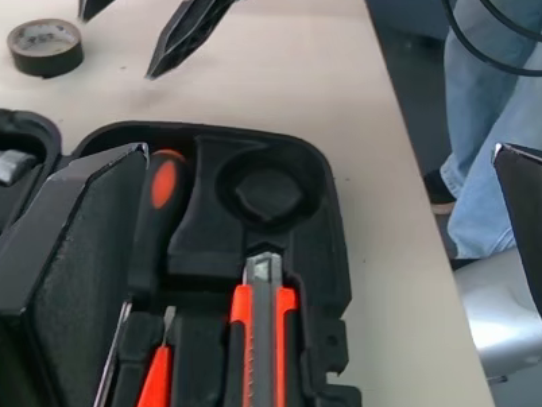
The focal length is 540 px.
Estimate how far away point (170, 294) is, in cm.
24.8
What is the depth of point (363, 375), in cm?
24.1
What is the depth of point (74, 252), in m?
0.069
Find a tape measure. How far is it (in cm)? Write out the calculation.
Position in the image: (46, 49)
Opposite edges: (12, 55), (79, 41)
Apparent size = √((79 − 12)² + (55 − 41)²) = 68 px
Actual size ≈ 4.6 cm
Distance = focal length × actual size ÷ apparent size = 540 × 4.6 ÷ 68 = 36.5 cm
